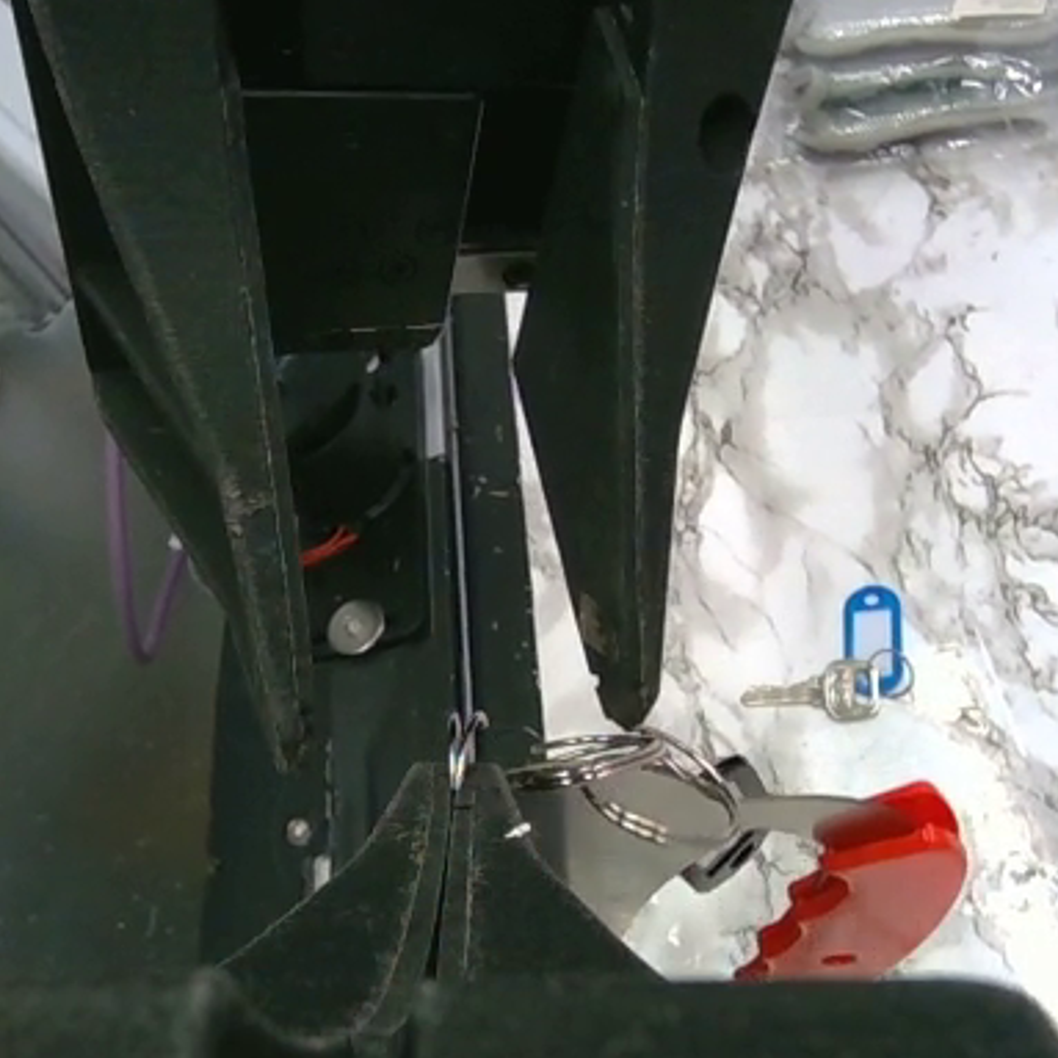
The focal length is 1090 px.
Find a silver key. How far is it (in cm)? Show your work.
Position in the image: (832, 691)
Endpoints: (747, 691), (879, 691)
Span in pixels = 879 - 747 = 132 px
Real span ≈ 5.1 cm
Distance from the camera = focal length * real span / span in pixels = 1090 * 5.1 / 132 = 42.1 cm
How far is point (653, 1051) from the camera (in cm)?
3.3
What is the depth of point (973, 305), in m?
0.494
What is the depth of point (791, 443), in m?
0.492
